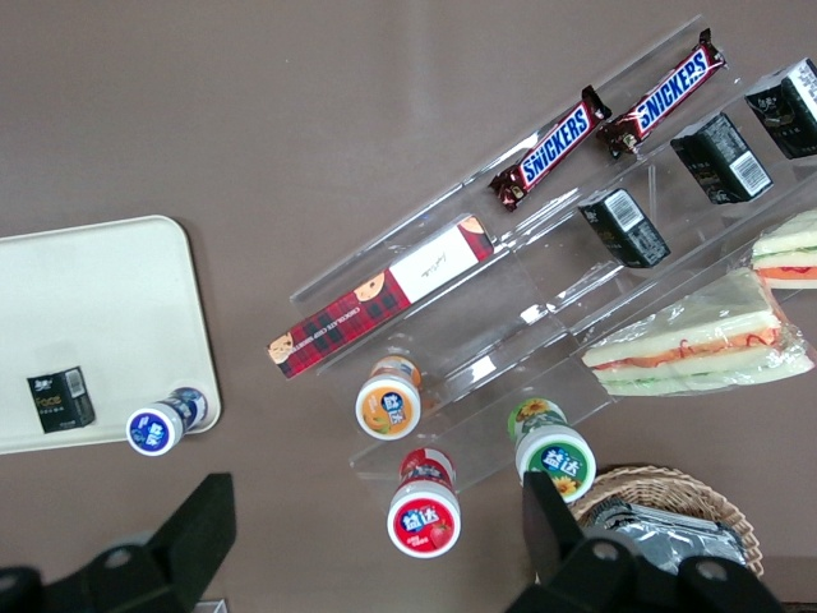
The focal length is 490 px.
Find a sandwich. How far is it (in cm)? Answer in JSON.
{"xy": [721, 337], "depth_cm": 32.8}
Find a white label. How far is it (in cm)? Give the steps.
Position in the image: (427, 268)
Edge pixels: (401, 285), (468, 243)
Apparent size = sqrt((468 - 401)**2 + (285 - 243)**2) = 79 px
Physical size ~ 7.3 cm
Depth = focal length * physical size / apparent size = 490 * 7.3 / 79 = 45.3 cm
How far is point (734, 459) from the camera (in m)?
0.58
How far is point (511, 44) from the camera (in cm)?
52.4
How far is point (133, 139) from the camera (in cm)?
56.5
